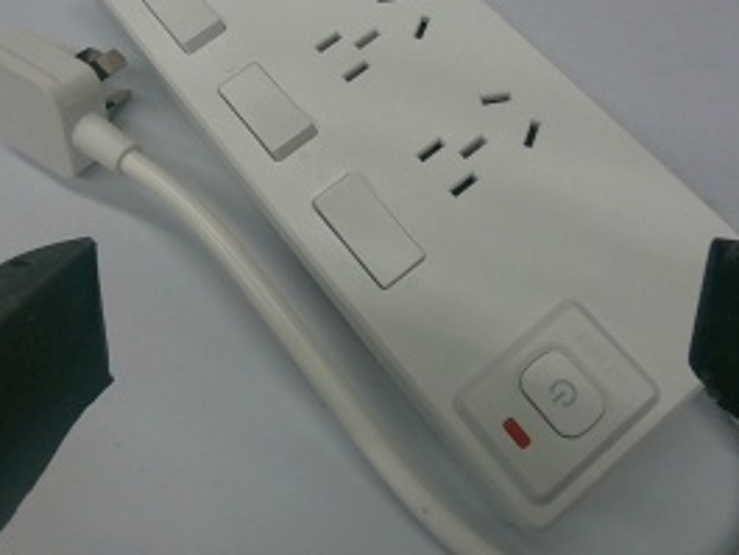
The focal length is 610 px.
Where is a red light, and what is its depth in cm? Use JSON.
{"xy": [520, 436], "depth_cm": 13.1}
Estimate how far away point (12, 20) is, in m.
0.214
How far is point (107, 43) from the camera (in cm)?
20.8
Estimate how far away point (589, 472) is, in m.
0.130
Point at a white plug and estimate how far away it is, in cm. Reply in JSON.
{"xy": [43, 90], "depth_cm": 15.9}
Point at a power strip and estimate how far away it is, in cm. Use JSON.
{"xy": [497, 235], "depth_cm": 14.9}
